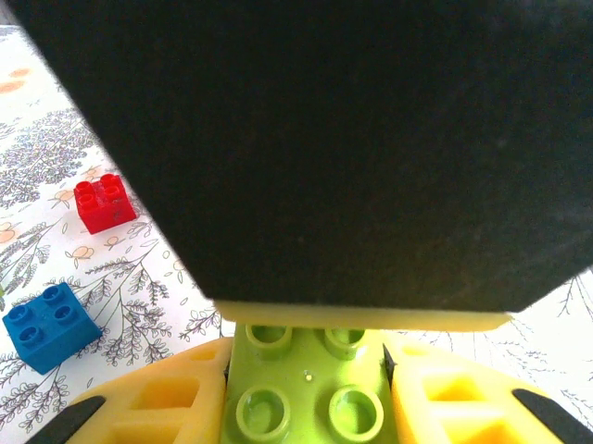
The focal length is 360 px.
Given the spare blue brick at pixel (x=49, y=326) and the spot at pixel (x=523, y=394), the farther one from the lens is the spare blue brick at pixel (x=49, y=326).
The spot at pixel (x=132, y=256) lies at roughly 23cm from the camera.
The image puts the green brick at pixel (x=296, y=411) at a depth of 6cm.
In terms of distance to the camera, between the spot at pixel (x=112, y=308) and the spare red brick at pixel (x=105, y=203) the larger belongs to the spare red brick at pixel (x=105, y=203).
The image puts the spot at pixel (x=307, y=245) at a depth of 4cm.
